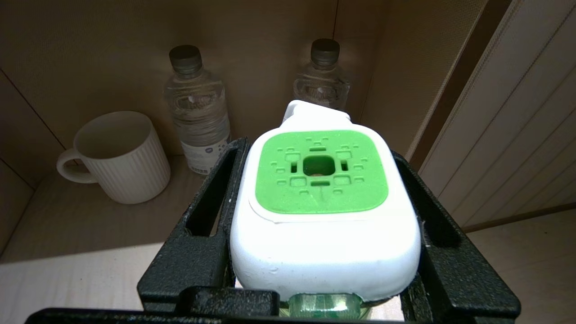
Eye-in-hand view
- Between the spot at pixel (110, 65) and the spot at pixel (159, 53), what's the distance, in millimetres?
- 63 millimetres
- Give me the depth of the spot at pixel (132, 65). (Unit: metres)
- 0.360 metres
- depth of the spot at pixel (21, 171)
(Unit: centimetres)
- 40.0 centimetres
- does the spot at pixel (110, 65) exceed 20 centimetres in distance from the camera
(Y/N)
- Y
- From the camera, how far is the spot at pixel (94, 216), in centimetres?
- 39.1 centimetres
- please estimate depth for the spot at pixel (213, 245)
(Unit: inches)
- 2.8 inches
